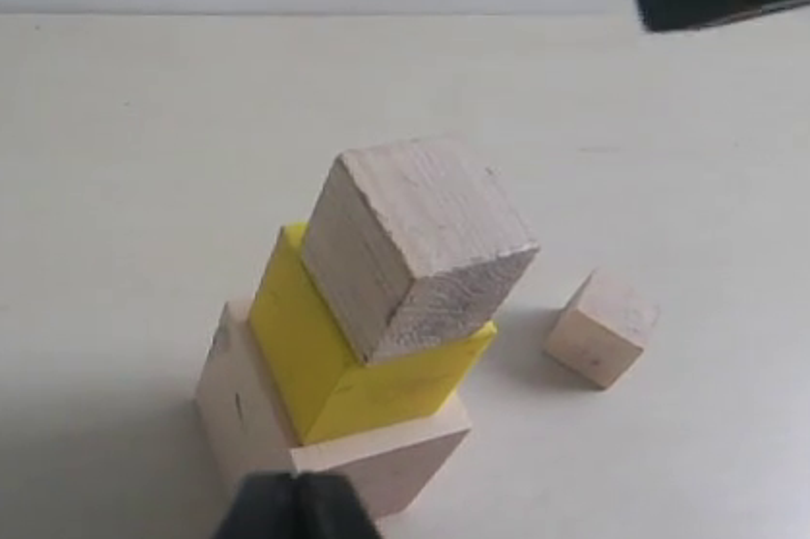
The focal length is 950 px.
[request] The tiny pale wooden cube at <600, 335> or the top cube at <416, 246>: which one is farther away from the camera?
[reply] The tiny pale wooden cube
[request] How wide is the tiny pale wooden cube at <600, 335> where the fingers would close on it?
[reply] Roughly 4.3 centimeters
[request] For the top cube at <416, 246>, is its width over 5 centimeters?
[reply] Yes
